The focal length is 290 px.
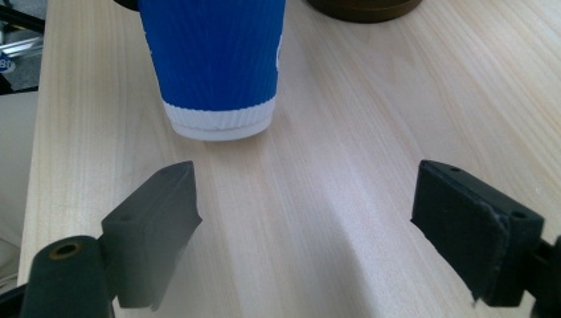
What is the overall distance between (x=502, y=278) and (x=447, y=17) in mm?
221

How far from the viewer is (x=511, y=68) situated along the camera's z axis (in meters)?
0.198

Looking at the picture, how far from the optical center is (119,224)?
0.208 ft

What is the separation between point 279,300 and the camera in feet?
0.457

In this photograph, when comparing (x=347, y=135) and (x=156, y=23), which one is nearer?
(x=156, y=23)

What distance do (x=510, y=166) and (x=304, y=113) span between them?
12.4 cm

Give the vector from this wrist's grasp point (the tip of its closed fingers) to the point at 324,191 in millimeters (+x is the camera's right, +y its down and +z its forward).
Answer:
(16, 12, 51)

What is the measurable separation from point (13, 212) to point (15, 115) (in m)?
0.103

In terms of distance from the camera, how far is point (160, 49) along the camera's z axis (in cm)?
12.5

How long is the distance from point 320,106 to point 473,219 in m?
0.129

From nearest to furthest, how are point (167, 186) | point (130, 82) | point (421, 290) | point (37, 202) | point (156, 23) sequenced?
point (167, 186)
point (156, 23)
point (421, 290)
point (37, 202)
point (130, 82)

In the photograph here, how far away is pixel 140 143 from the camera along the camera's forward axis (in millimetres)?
180

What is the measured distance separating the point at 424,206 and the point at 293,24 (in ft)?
0.598

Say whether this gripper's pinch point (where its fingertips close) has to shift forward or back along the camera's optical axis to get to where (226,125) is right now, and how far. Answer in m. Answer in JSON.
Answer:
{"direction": "forward", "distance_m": 0.027}

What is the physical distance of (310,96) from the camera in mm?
193

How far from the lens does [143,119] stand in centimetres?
18.8

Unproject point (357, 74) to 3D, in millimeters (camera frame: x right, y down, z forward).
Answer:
(54, -58, 200)

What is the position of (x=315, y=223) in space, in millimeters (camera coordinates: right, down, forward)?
(19, 35, 155)

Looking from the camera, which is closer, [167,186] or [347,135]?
[167,186]

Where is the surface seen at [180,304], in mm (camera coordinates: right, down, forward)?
(-49, 71, 140)

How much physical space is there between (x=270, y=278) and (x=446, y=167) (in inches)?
3.84

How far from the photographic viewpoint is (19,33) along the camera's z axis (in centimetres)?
122.5

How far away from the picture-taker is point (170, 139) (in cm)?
18.1

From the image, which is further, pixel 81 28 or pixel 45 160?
pixel 81 28

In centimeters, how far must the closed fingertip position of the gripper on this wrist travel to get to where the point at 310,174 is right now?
5.6

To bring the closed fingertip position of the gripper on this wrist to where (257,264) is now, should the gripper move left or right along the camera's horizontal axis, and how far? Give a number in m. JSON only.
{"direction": "left", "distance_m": 0.020}

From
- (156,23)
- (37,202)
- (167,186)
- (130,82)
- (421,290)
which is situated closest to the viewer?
(167,186)
